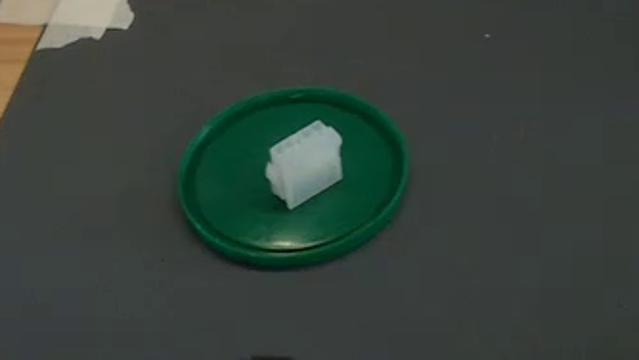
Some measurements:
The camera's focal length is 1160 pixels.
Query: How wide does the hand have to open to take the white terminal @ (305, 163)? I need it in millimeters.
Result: Around 31 mm
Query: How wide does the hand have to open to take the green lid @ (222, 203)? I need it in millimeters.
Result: Around 86 mm
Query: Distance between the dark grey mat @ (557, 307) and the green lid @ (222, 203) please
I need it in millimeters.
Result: Around 124 mm
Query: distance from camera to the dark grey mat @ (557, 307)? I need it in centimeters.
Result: Around 38.4 cm
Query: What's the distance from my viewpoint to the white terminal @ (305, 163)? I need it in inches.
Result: Around 16.7 in
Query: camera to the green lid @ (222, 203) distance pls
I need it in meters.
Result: Around 0.437 m
